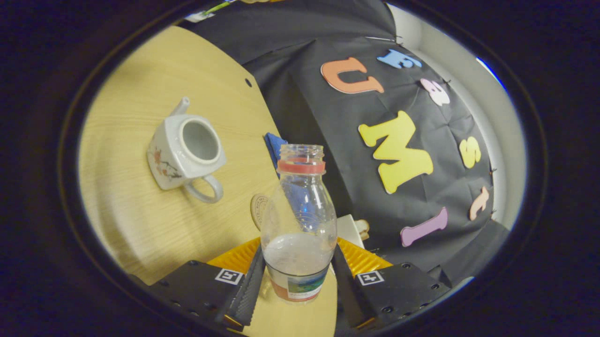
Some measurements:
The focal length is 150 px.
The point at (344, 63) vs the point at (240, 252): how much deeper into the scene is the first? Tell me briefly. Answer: 0.572m.
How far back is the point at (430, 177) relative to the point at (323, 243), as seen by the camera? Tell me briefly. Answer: About 0.442m.
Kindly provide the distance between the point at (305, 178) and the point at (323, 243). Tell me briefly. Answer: Best guess: 0.053m.
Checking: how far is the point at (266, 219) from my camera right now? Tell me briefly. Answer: I'd say 0.103m.
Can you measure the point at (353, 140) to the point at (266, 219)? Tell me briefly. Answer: ~0.617m
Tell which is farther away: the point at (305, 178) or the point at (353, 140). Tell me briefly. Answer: The point at (353, 140) is farther.
